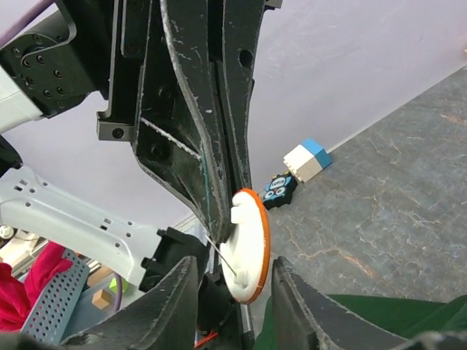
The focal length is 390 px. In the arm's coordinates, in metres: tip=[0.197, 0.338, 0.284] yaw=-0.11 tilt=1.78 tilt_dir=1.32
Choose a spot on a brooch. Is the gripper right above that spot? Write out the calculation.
Brooch: pixel (252, 239)
Going straight down, the gripper lands at: (234, 262)
Offset right in the picture: about 0.012 m
Offset up in the picture: about -0.003 m
Picture right, in the arm's axes = (cos(yaw), sin(yaw)) = (cos(-0.11), sin(-0.11)) = (0.994, -0.110)
Picture up, in the arm's axes = (-sin(yaw), cos(yaw)) = (0.110, 0.994)
Move = offset right * picture right + offset up * picture up = 0.012 * (0.994, -0.110) + (-0.003) * (0.110, 0.994) = (0.012, -0.004) m
Goal = tip + move = (0.197, 0.338) + (0.012, -0.004) = (0.209, 0.334) m
Length of the move = sqrt(0.012^2 + (-0.004)^2) = 0.013 m
Lined up (within 0.02 m)? 0.013 < 0.02, so yes
